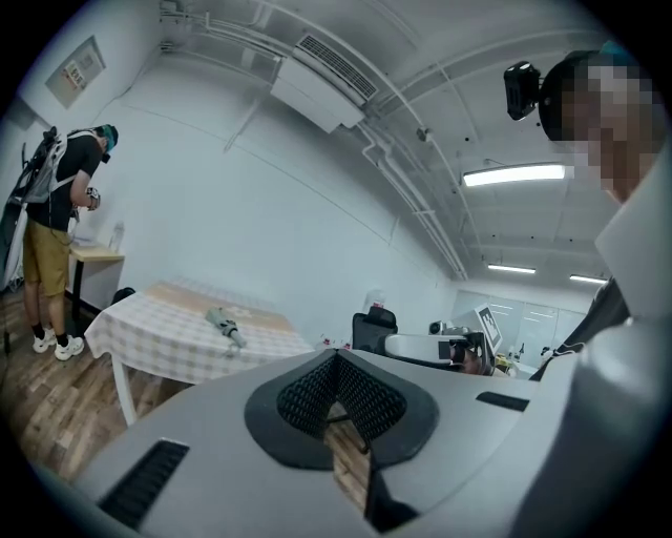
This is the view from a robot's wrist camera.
Question: What is the true 3D distance from pixel column 296, row 126 to pixel column 348, row 157? Use a full sentence.
Answer: The estimated distance from pixel column 348, row 157 to pixel column 296, row 126 is 82 cm.

Question: Any idea how far pixel column 258, row 301 is from pixel column 380, row 266? Use a full sentence.
Answer: Measured in 3D, the distance from pixel column 258, row 301 to pixel column 380, row 266 is 187 cm.

Question: Can you tell if pixel column 380, row 266 is closer to the camera than pixel column 369, row 316?
Answer: No

Question: I want to know how far pixel column 348, row 157 is from the camera. Use a full sentence.
Answer: The z-distance from the camera to pixel column 348, row 157 is 201 cm.

Question: How much extra distance from the camera does pixel column 420, row 186 have compared with pixel column 296, row 126? Use a full sentence.
Answer: From the camera, pixel column 420, row 186 is more distant than pixel column 296, row 126 by 98 cm.

Question: Measure the straight-line distance from pixel column 293, row 181 to pixel column 420, row 186. Use a full sentence.
Answer: Pixel column 420, row 186 lies at a distance from pixel column 293, row 181 of about 231 cm.

Question: Depth reading at pixel column 258, row 301? Use a full sentence.
Answer: Along the camera's viewing axis, pixel column 258, row 301 is 147 cm out.

